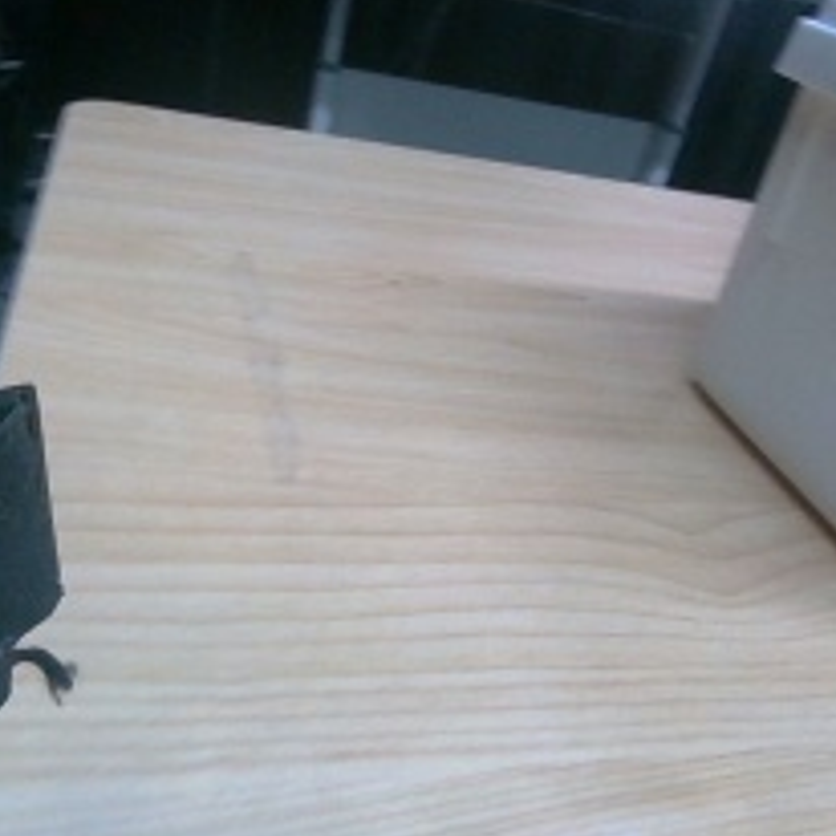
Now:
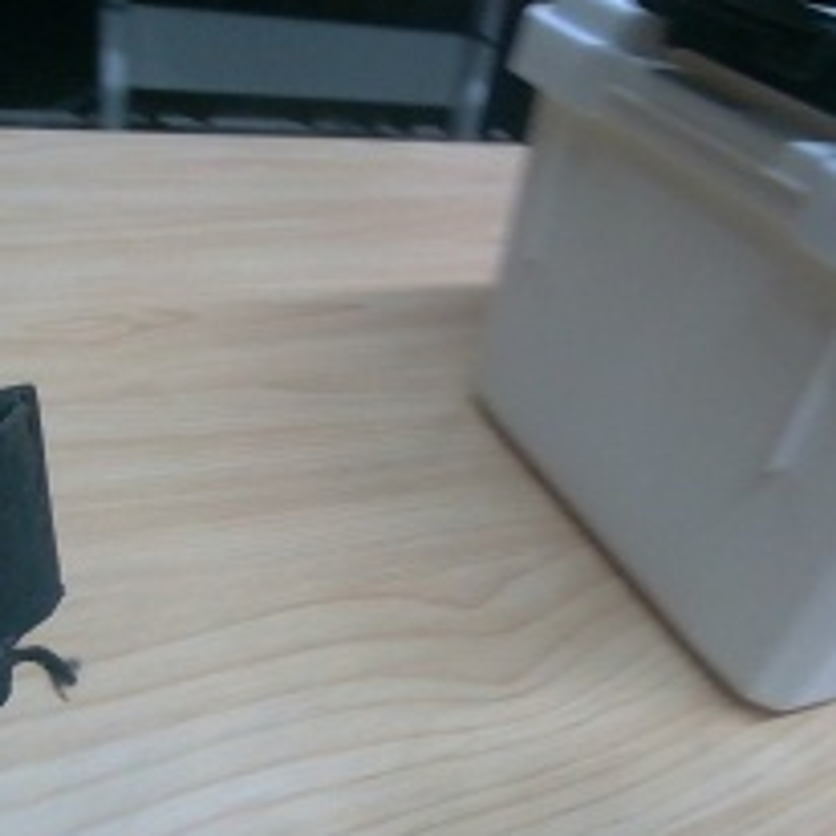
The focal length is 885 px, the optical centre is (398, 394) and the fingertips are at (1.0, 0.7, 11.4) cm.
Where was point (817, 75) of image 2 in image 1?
out of view
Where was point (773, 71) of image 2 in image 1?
out of view
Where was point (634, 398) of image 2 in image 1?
out of view
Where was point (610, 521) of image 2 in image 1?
[826, 484]
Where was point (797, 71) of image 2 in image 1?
out of view
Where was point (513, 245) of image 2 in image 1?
[736, 246]
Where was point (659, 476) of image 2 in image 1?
out of view
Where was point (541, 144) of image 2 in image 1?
[792, 141]
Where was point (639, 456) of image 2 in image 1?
out of view
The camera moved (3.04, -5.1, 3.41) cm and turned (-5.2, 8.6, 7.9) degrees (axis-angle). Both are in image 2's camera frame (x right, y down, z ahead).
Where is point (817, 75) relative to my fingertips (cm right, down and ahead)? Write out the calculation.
Same point in image 1: out of view, so can't triangulate
Depth ≈ 17.3 cm
Right of the camera = (x - centre x) × depth / focal length = (817 - 398) × 17.3 / 885 = 8.2 cm
Down from the camera = (y - centre y) × depth / focal length = (75 - 394) × 17.3 / 885 = -6.2 cm
Offset = (right, down, depth) - fingertips = (8.2, -6.2, 17.3) - (1.0, 0.7, 11.4) = (7.2, -6.9, 5.9) cm
Between the fingers? no
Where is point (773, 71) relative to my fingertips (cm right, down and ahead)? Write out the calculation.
Same point in image 1: out of view, so can't triangulate
Depth ≈ 18.2 cm
Right of the camera = (x - centre x) × depth / focal length = (773 - 398) × 18.2 / 885 = 7.7 cm
Down from the camera = (y - centre y) × depth / focal length = (71 - 394) × 18.2 / 885 = -6.6 cm
Offset = (right, down, depth) - fingertips = (7.7, -6.6, 18.2) - (1.0, 0.7, 11.4) = (6.7, -7.3, 6.8) cm
Between the fingers? no
